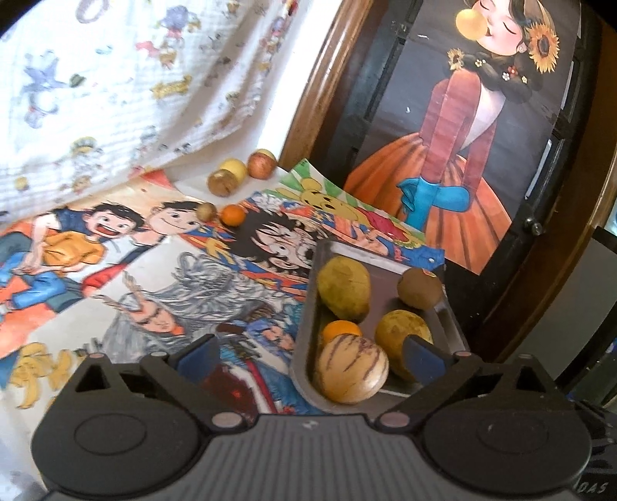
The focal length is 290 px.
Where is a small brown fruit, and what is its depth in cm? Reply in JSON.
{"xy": [207, 211], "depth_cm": 35.2}
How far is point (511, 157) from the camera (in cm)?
73.1
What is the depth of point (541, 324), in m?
0.639
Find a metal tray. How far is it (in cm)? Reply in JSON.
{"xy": [306, 308], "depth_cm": 26.9}
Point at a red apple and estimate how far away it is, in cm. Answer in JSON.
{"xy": [261, 165], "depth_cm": 59.8}
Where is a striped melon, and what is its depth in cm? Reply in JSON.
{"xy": [350, 369], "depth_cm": 18.3}
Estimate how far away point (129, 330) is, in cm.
17.5
